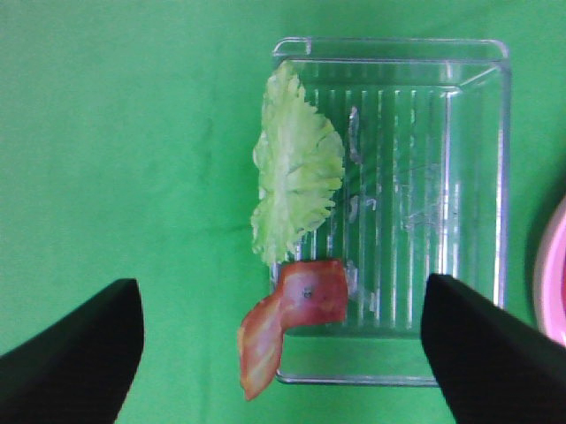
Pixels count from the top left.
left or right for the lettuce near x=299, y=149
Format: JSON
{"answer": "right"}
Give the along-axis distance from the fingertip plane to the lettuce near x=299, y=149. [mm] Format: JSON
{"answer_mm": 160}
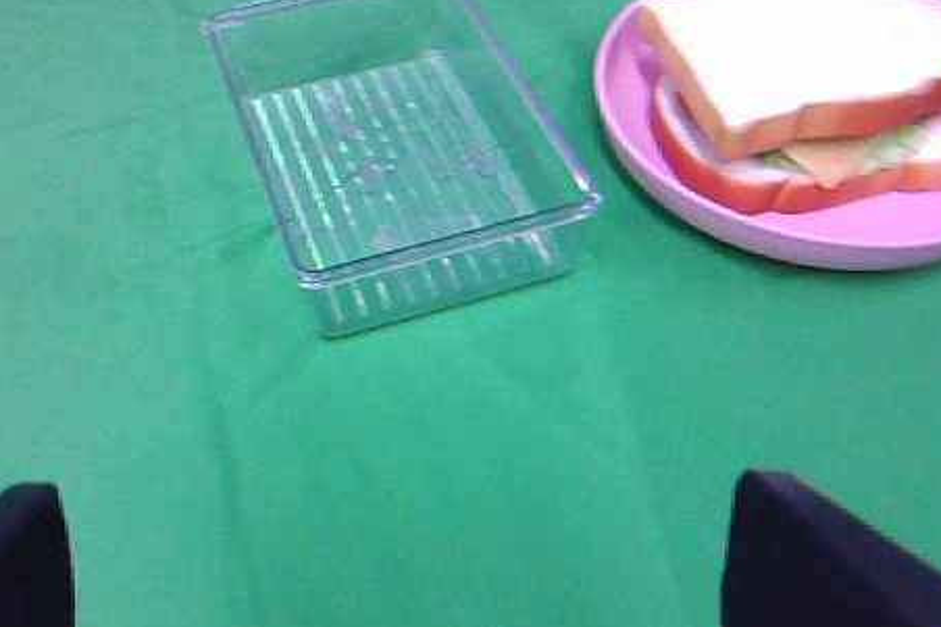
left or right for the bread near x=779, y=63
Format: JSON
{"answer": "right"}
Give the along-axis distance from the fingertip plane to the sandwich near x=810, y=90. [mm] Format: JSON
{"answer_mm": 351}
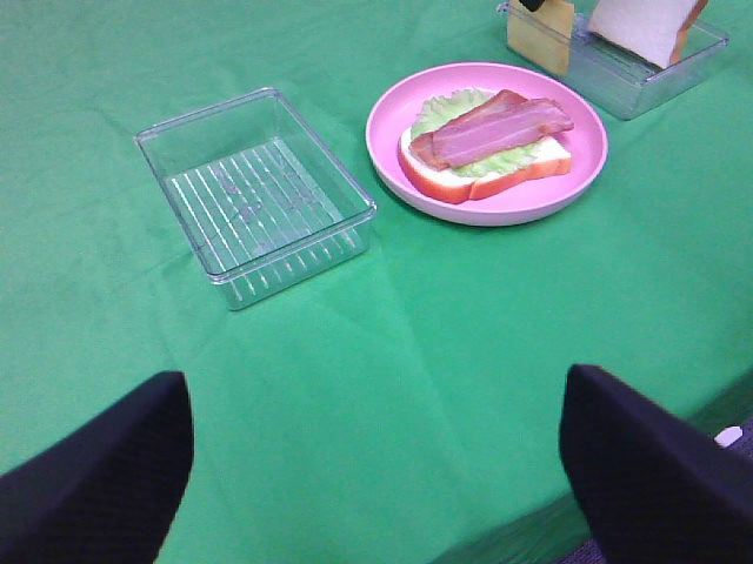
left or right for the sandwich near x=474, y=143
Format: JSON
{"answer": "right"}
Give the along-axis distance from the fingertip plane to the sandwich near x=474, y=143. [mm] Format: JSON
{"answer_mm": 403}
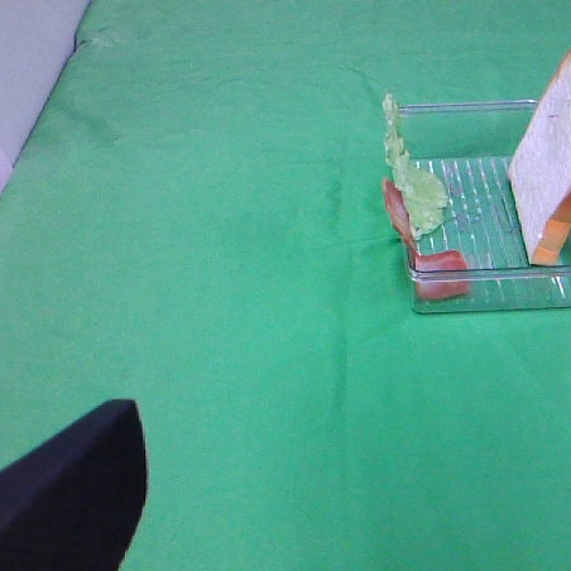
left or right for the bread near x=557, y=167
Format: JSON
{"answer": "right"}
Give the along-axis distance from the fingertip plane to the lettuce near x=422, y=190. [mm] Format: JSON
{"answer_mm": 407}
